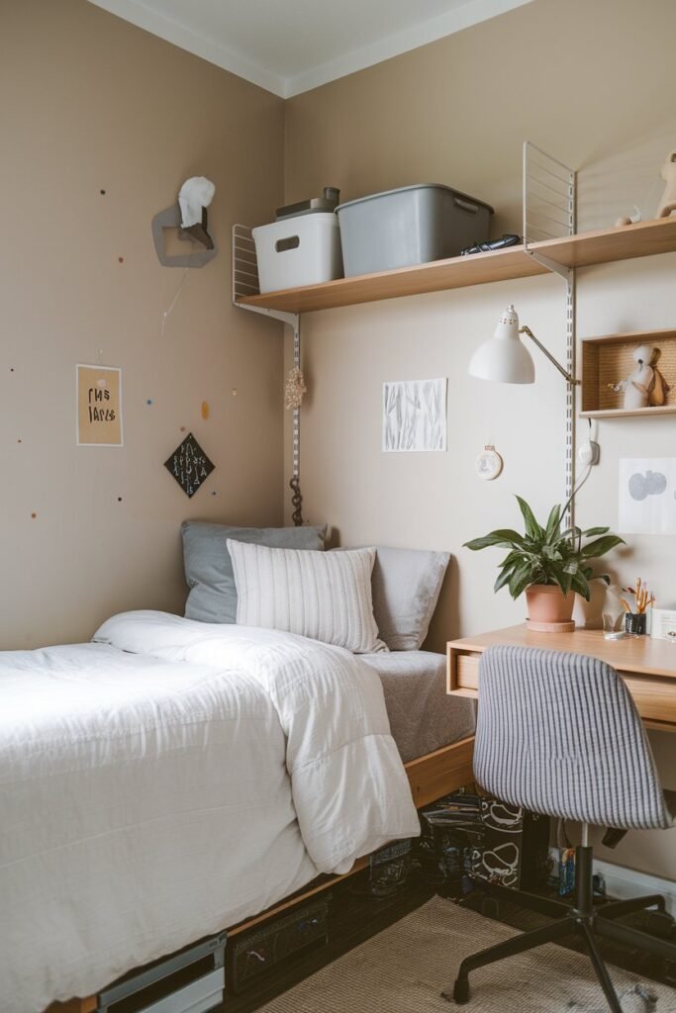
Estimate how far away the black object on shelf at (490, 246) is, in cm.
261.3
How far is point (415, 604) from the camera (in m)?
2.904
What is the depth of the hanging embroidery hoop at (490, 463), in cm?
288.9
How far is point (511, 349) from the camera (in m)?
2.459
